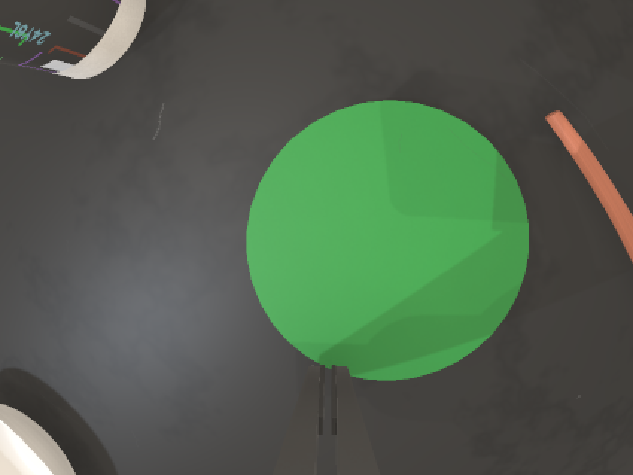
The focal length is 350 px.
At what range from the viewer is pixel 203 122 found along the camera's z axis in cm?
10.4

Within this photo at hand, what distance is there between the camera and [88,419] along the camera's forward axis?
0.438 feet

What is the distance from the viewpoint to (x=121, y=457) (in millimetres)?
136

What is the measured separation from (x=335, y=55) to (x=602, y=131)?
0.09 m

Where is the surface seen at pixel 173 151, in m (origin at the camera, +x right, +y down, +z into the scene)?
(-0.046, -0.029, 0.107)

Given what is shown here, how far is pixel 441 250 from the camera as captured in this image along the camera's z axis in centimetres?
10.1

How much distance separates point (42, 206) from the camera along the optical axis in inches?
4.52

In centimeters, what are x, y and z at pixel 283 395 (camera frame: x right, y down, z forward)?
(-1.2, 5.7, 11.9)

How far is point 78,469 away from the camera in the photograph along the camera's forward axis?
0.14 metres

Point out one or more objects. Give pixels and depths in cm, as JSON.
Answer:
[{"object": "coaster", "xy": [387, 240], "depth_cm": 10.2}, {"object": "bowl", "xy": [24, 465], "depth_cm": 14.5}]

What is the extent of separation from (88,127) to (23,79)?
0.05m

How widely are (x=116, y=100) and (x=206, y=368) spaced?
102mm

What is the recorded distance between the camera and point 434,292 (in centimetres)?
10.3

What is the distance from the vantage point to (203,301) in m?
0.12
